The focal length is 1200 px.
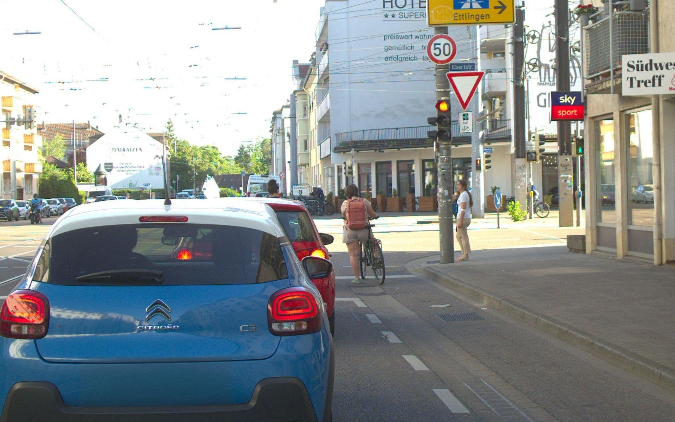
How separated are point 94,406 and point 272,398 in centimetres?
82

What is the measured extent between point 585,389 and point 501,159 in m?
59.1

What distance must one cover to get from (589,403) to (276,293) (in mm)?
3653

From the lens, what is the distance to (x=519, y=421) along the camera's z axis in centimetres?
819

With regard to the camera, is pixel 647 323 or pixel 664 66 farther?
pixel 664 66

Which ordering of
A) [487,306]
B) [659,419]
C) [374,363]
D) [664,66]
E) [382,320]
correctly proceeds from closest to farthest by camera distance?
[659,419], [374,363], [382,320], [487,306], [664,66]

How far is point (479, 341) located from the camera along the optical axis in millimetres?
12397

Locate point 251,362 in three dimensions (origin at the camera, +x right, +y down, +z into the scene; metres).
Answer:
(-0.39, 0.72, 5.61)

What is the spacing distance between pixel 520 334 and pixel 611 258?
958cm

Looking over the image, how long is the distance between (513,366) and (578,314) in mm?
3072

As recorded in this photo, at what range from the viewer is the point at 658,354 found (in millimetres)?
10057

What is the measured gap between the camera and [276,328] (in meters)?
5.74

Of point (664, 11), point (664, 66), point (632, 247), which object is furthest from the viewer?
point (632, 247)

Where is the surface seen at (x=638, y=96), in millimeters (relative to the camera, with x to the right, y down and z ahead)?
(4486, -1621, 17793)

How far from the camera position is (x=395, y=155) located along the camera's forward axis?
2877 inches

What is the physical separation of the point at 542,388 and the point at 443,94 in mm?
65630

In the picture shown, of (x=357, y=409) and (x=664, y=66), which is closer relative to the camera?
(x=357, y=409)

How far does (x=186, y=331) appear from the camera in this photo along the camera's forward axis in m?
5.59

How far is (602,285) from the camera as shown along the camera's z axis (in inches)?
654

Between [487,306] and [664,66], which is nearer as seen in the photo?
[487,306]

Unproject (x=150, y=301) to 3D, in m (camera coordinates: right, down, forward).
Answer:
(-0.87, 0.44, 5.66)

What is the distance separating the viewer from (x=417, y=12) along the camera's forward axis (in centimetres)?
7406

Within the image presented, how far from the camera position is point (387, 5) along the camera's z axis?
242 ft
